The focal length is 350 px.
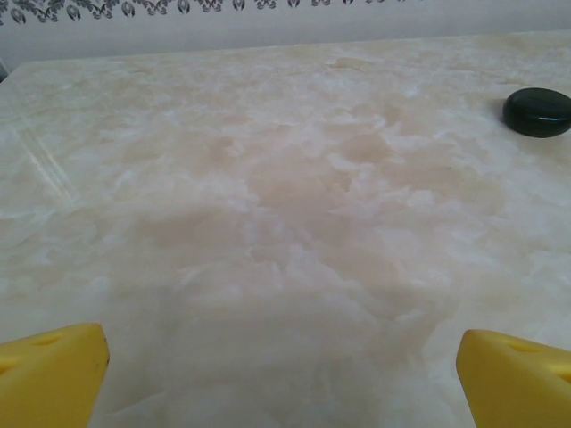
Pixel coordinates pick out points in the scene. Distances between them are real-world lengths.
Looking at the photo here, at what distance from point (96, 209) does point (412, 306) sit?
204mm

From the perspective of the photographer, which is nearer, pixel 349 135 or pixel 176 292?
pixel 176 292

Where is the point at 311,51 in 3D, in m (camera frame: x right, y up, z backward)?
(0.036, 0.183, -0.386)

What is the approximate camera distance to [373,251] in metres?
0.200

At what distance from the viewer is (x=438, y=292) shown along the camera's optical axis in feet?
0.592

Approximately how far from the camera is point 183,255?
0.204 metres

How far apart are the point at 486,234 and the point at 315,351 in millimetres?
124

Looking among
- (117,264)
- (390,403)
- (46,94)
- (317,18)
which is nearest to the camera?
(390,403)

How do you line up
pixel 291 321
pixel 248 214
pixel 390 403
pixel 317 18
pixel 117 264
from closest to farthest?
pixel 390 403 → pixel 291 321 → pixel 117 264 → pixel 248 214 → pixel 317 18

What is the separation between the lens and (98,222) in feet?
0.736

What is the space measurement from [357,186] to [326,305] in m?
0.092

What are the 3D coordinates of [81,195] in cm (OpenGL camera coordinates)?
(-13.8, 1.5, -24.3)

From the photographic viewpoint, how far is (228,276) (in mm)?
193

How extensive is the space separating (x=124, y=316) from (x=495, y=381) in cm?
16.4

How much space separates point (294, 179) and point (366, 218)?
2.26 inches

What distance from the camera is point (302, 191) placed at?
0.236 meters

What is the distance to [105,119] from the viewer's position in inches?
12.12

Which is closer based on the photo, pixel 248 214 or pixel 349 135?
pixel 248 214

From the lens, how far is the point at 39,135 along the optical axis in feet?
0.970

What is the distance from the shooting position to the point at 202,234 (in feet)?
0.700

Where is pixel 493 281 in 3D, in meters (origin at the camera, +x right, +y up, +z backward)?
(0.113, -0.034, -0.184)

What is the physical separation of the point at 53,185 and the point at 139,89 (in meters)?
0.140

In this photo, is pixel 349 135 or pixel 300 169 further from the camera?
pixel 349 135
